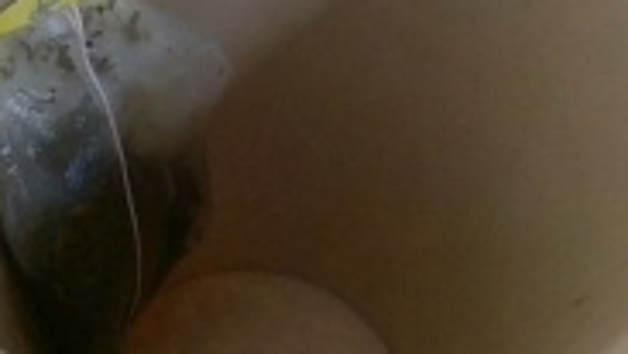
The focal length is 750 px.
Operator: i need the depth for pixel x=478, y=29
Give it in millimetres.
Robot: ~95 mm.
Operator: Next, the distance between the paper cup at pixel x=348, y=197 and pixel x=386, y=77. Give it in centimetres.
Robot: ~3.1 cm.
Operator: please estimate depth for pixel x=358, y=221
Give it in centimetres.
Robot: ~13.8 cm.
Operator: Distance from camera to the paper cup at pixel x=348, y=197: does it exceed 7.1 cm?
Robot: Yes.
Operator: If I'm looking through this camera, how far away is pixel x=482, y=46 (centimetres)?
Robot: ~9.6 cm.
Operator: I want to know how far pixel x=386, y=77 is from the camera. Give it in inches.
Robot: ~4.4 in.
